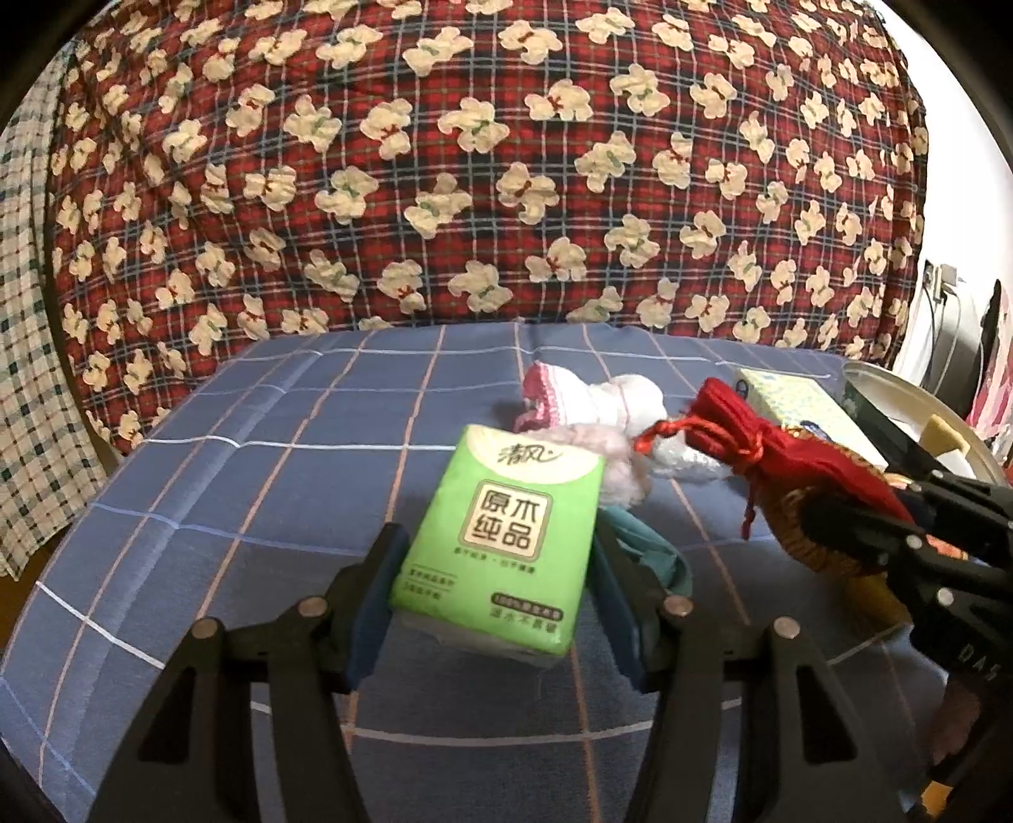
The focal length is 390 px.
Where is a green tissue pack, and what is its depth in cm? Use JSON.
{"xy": [494, 570], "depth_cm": 9.5}
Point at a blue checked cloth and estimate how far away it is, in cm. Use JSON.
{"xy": [276, 475], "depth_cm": 23.0}
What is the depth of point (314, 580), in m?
0.17
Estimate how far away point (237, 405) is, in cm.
30.6
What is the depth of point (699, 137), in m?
0.33
